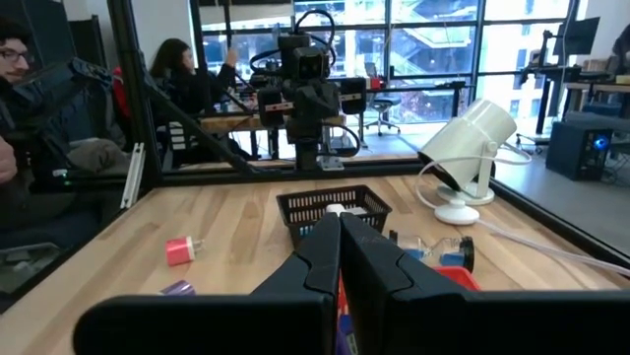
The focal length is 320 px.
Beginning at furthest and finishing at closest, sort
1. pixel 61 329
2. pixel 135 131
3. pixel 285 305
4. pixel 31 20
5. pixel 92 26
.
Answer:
1. pixel 92 26
2. pixel 31 20
3. pixel 135 131
4. pixel 61 329
5. pixel 285 305

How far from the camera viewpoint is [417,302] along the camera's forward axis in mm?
53

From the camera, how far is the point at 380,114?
3.86 m

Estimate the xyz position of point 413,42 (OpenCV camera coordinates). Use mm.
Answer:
(1242, -1628, 3935)

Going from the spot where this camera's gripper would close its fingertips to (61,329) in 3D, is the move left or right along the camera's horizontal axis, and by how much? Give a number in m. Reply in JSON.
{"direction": "left", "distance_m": 0.275}

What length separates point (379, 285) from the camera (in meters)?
0.07

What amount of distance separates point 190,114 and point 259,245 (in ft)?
5.04

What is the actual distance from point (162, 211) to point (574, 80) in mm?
4050

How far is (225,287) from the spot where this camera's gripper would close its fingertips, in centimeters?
32.8

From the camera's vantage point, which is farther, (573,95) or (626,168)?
(573,95)

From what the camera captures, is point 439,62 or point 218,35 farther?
point 439,62

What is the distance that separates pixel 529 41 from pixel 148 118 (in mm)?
4586

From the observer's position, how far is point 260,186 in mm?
721

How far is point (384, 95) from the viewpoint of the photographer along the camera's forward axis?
395.0 cm

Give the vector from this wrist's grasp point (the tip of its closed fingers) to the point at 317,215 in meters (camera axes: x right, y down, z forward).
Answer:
(-0.003, 0.050, 0.434)

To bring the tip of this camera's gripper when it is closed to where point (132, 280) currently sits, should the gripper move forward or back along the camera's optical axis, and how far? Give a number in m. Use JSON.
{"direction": "forward", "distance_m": 0.300}

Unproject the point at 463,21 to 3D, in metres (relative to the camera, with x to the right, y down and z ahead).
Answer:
(1.816, -1.860, 3.848)

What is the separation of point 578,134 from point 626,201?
68.5 centimetres

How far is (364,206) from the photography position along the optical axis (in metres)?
0.54

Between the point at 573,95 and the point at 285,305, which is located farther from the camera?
the point at 573,95

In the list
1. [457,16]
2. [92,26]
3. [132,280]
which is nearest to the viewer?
[132,280]

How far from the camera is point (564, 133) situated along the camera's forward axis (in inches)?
116.86

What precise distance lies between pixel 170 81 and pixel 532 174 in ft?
10.56

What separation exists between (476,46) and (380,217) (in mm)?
4221

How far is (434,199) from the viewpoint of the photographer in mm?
616

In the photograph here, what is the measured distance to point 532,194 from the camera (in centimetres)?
261.9

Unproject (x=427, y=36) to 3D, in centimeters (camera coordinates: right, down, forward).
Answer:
(140.5, -169.1, 390.9)
